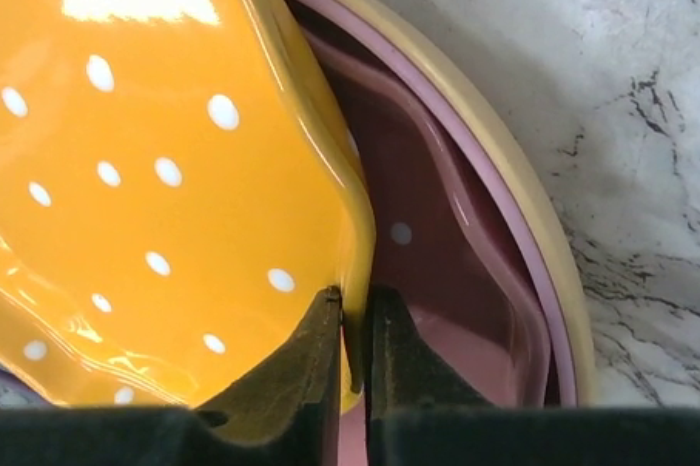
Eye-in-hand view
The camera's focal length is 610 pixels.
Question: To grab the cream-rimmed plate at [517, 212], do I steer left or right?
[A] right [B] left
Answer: [A] right

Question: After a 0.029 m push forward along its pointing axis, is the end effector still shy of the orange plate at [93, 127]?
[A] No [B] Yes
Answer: [B] Yes

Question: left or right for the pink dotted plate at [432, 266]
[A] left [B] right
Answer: [B] right

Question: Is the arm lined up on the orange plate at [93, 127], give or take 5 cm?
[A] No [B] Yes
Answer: [A] No

